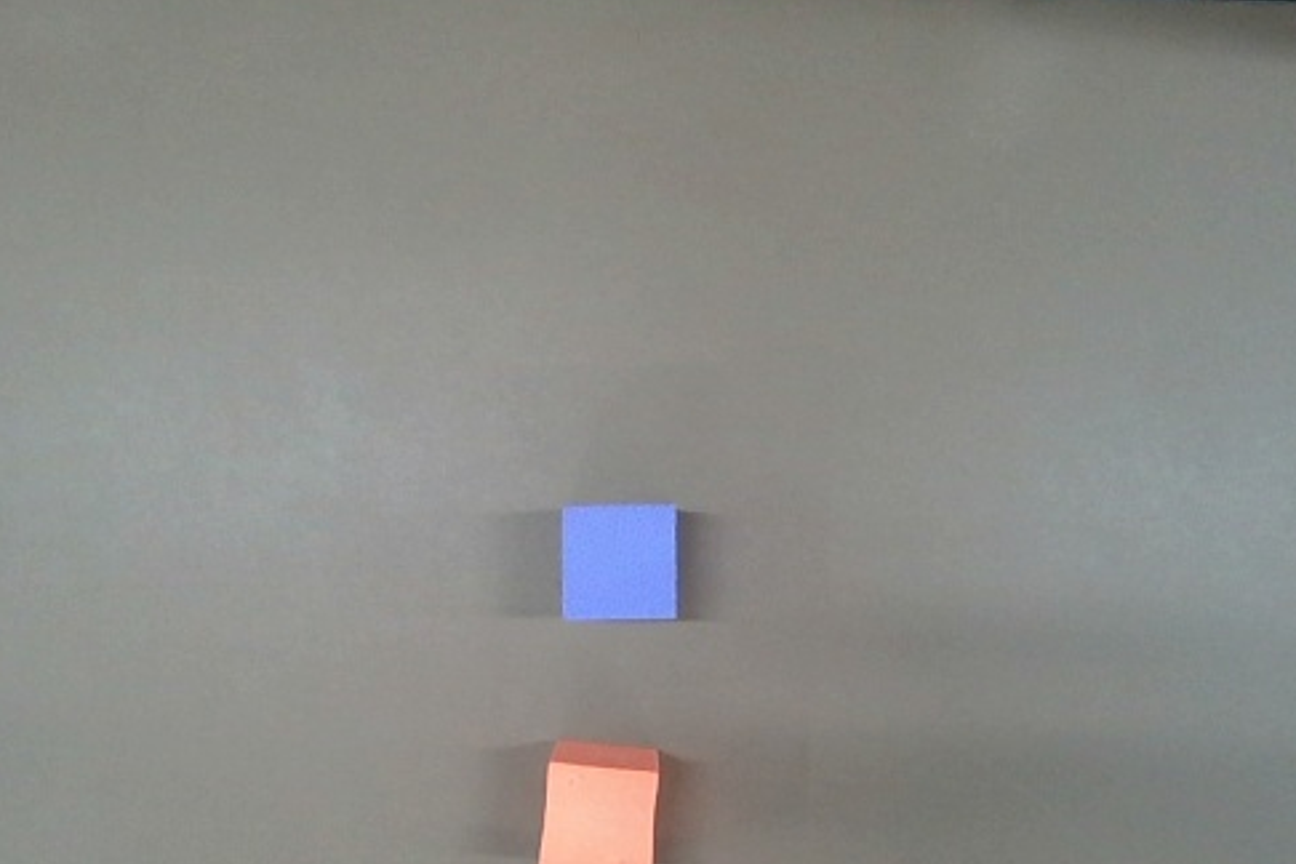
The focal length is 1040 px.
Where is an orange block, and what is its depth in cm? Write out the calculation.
Position in the image: (604, 785)
Edge pixels: (546, 807), (653, 816)
Span in the image = √((653 - 546)² + (816 - 807)²) = 107 px
True span ≈ 5.7 cm
Distance = focal length × true span / span in the image = 1040 × 5.7 / 107 = 55.4 cm
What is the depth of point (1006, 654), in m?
0.602
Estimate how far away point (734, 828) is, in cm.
61.2
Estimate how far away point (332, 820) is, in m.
0.619
